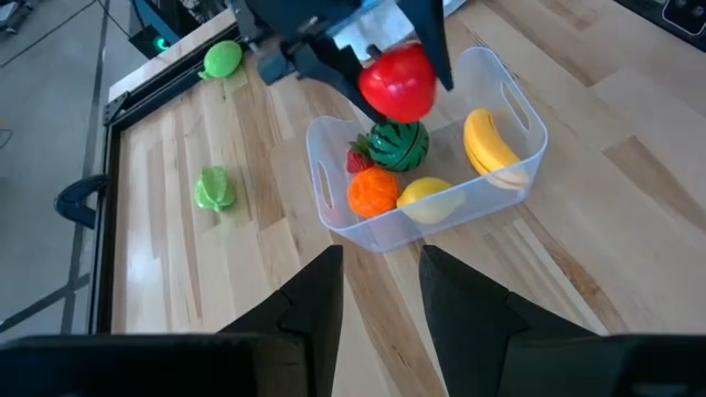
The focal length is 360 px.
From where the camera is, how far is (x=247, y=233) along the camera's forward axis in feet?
1.438

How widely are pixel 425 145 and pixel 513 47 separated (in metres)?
0.180

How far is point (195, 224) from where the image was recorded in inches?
18.87

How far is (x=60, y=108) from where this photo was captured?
283.2 cm

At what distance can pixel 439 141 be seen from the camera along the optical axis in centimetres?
39.4

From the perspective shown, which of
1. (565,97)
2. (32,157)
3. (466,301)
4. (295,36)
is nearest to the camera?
(466,301)

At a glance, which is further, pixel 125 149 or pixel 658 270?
pixel 125 149

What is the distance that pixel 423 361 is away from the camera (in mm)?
301

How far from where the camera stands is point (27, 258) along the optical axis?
2.077m

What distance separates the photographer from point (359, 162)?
368 mm

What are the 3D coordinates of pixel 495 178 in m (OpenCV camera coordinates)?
(0.110, -0.019, 0.281)

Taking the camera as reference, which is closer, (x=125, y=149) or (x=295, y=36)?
(x=295, y=36)

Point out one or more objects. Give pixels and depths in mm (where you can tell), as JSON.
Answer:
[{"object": "striped dark green toy watermelon", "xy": [397, 145], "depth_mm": 342}, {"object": "small clear plastic rectangular tub", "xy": [513, 178]}]

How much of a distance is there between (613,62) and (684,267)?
0.705ft

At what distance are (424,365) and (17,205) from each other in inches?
124.29

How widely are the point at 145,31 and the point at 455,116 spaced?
6.319 ft

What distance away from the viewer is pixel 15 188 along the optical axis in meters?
2.508

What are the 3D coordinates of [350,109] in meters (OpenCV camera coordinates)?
(-0.007, -0.121, 0.468)
